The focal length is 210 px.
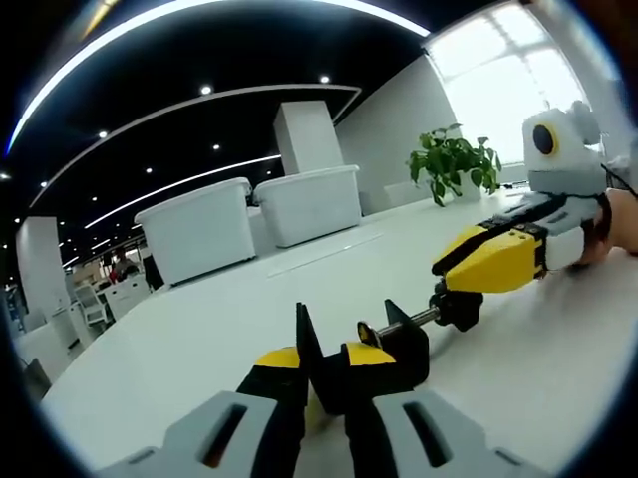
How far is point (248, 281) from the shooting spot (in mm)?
425

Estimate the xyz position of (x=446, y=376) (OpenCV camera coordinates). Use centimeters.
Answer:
(7.2, 8.0, 9.1)

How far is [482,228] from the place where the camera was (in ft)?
0.37

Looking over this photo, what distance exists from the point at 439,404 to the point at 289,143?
312.5 cm

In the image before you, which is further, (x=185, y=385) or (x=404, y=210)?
(x=404, y=210)

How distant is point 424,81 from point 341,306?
3.08 metres

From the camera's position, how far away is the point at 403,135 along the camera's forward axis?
267.0cm

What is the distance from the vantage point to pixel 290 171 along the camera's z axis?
302.8cm

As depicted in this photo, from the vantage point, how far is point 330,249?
0.52m

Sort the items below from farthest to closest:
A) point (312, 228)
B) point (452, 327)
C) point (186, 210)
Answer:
1. point (312, 228)
2. point (186, 210)
3. point (452, 327)

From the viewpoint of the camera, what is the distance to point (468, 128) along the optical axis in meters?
1.80

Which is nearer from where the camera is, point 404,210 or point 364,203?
point 404,210

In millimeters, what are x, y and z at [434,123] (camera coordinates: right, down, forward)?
(1397, -1532, 2129)

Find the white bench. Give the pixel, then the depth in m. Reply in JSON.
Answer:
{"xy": [199, 330], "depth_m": 0.228}

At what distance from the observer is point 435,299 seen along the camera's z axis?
116 millimetres

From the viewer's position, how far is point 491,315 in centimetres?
12.0

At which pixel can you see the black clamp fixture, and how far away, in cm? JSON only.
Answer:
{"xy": [410, 351], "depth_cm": 9.1}

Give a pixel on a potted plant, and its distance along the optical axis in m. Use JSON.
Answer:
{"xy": [454, 159], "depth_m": 0.639}

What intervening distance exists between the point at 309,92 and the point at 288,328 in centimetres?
371.6

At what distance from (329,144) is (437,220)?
105.37 inches
